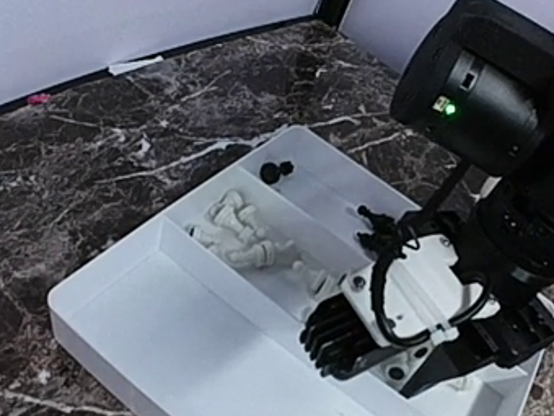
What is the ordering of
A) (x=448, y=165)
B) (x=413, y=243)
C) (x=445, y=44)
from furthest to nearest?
(x=448, y=165) → (x=413, y=243) → (x=445, y=44)

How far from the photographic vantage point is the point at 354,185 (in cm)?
46.0

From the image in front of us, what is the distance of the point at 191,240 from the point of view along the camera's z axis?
35.8 cm

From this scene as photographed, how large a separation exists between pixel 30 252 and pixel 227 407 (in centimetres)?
16.6

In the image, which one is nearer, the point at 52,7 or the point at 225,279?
the point at 225,279

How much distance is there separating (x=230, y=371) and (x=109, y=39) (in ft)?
1.176

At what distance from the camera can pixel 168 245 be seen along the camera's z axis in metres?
0.371

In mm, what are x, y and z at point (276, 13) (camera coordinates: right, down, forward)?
(-4, -257, 714)

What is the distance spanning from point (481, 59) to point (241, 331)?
22.3cm

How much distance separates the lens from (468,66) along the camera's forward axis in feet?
0.710

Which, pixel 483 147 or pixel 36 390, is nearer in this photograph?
pixel 483 147

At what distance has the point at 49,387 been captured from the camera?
0.291 m

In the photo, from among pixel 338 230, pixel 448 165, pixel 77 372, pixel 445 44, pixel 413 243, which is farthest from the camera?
pixel 448 165

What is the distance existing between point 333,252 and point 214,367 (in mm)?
124

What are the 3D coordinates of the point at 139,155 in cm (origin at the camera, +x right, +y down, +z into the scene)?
(-11.2, -4.3, 44.5)

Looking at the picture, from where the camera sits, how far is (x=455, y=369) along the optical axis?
0.911 feet

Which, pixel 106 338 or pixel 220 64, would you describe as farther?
pixel 220 64

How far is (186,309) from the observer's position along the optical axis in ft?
1.155

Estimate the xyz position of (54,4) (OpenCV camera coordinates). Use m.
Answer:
(-0.197, -0.179, 0.445)

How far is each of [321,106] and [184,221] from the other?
24.3 centimetres

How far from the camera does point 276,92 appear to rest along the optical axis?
1.854 ft

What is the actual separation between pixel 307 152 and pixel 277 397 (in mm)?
219

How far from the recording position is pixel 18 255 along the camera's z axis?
0.346 m
